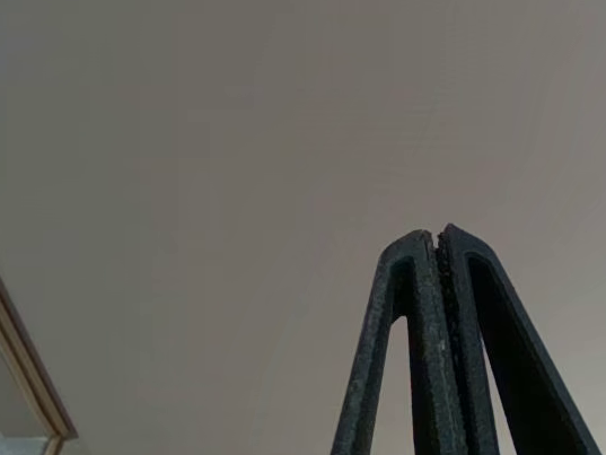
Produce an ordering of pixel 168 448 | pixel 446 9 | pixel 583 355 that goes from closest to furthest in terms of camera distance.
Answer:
pixel 446 9 → pixel 583 355 → pixel 168 448

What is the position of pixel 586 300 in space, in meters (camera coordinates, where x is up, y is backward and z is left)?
(-0.070, -0.677, -0.270)

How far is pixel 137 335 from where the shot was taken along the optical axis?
818 millimetres

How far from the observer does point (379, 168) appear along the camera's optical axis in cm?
63.3

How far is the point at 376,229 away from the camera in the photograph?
0.673 metres

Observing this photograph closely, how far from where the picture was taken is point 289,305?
0.748m

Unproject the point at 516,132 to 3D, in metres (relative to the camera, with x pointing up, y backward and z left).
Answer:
(0.076, -0.588, -0.173)

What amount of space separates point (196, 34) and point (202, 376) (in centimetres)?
40.6

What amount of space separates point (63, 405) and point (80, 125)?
1.514 feet

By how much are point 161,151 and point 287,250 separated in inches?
5.69

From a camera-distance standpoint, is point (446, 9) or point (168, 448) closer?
point (446, 9)

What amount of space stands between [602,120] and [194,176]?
0.350m

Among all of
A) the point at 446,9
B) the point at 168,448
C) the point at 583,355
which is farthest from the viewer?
the point at 168,448

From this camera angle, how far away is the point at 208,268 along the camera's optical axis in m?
0.738

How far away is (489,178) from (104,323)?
1.462ft

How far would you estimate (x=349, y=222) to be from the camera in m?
0.674

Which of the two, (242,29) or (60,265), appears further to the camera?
(60,265)

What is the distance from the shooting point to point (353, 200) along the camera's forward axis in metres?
0.657

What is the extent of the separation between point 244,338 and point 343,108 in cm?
29.8

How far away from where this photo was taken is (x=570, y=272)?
661mm

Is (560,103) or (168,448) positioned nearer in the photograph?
(560,103)

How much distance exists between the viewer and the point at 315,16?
56.6cm

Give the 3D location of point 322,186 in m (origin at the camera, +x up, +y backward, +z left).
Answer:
(0.035, -0.655, -0.018)
